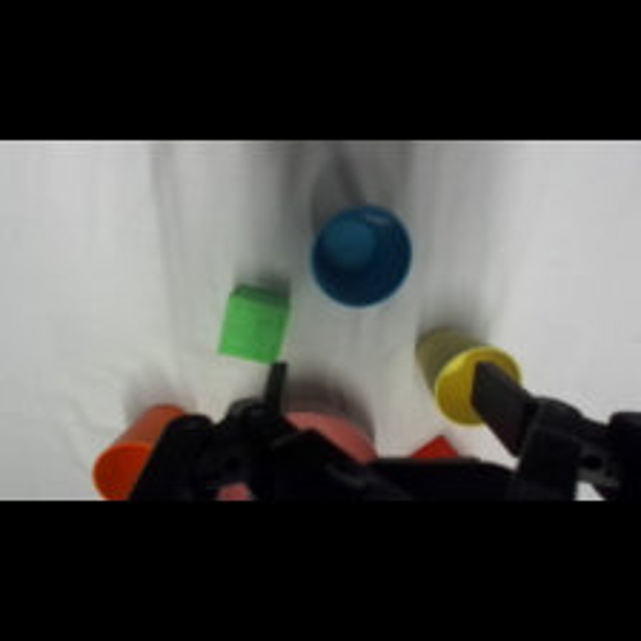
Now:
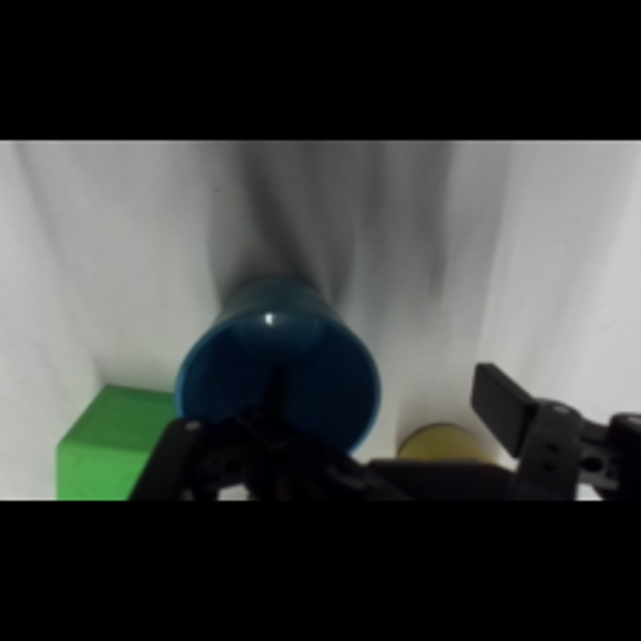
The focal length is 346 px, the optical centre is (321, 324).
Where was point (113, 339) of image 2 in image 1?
[249, 250]
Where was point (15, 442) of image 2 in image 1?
[178, 318]
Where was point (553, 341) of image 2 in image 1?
[522, 270]
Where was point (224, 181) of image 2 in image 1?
[325, 158]
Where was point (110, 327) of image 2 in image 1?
[249, 243]
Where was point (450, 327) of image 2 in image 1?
[454, 256]
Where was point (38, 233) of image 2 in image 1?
[221, 183]
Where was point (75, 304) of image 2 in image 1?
[232, 227]
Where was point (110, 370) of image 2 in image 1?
[243, 271]
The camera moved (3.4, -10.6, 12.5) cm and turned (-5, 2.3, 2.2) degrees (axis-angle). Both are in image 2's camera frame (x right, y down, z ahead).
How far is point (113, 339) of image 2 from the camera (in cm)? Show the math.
Match in image 1: (249, 250)
Lens distortion: small
Corrected for the turn = (249, 250) rotated by (5, -2.3, -2.2) degrees = (229, 220)
Disparity in y = 220 - 339 = -119 px
Pixels from centre = 220 - 324 = -104 px
Depth = (focal length * move down - pixels from centre * move ahead) / disparity = (346 * (-10.6) - (-104) * 12.5) / (-119) = (-3667.6 - (-1300)) / (-119) = -2367.6 / (-119) = 19.9 cm
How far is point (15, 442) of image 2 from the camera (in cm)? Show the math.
Match in image 1: (178, 318)
Lens distortion: small
Corrected for the turn = (178, 318) rotated by (5, -2.3, -2.2) degrees = (160, 293)
Disparity in y = 293 - 442 = -149 px
Pixels from centre = 293 - 324 = -31 px
Depth = (focal length * move down - pixels from centre * move ahead) / disparity = (346 * (-10.6) - (-31) * 12.5) / (-149) = (-3667.6 - (-387.5)) / (-149) = -3280.1 / (-149) = 22.0 cm
